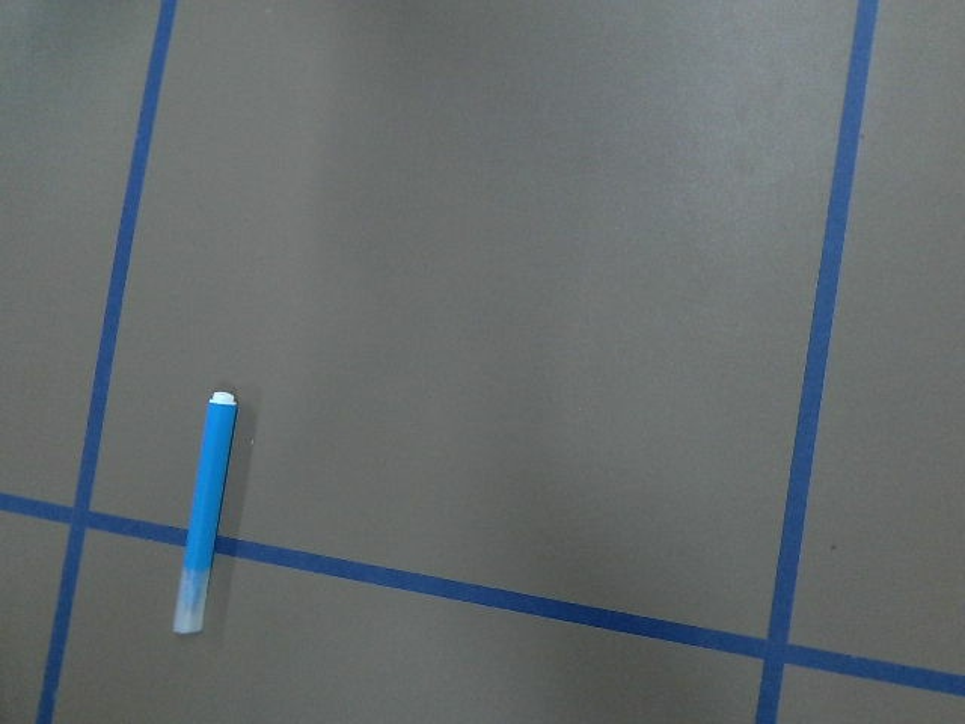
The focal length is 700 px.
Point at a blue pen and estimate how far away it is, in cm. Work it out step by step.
Position in the image: (219, 423)
Edge pixels: (186, 632), (224, 393)
Apparent size = sqrt((224 - 186)**2 + (632 - 393)**2) = 242 px
Real size ~ 13.5 cm
Depth = focal length * real size / apparent size = 700 * 13.5 / 242 = 39.0 cm
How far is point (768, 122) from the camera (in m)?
0.374
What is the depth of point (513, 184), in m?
0.390
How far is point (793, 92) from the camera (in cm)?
37.3
